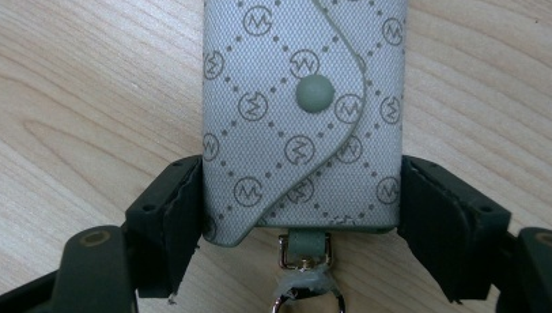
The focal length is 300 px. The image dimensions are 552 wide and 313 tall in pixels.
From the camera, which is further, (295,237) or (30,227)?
(30,227)

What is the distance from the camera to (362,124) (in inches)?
2.97

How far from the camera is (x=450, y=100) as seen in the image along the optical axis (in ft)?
0.353

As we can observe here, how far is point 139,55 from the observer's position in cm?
10.6

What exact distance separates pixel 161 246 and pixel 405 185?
2.55 inches

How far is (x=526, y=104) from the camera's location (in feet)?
0.353

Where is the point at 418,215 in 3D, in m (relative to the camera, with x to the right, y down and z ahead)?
(0.038, 0.016, 0.078)

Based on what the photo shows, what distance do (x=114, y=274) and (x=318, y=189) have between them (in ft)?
0.159

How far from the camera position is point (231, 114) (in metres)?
0.073

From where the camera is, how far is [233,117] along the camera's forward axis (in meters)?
0.073

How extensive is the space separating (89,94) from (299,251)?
0.093 m

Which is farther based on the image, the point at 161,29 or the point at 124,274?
the point at 161,29

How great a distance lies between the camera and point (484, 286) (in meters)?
0.066

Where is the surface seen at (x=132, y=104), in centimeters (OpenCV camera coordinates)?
(-5.2, -1.9, 10.7)

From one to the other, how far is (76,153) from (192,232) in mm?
63

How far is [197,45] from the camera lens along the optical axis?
106 mm

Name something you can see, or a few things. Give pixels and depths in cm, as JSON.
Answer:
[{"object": "key pouch", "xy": [302, 108], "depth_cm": 7.2}]

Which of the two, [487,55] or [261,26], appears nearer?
[261,26]
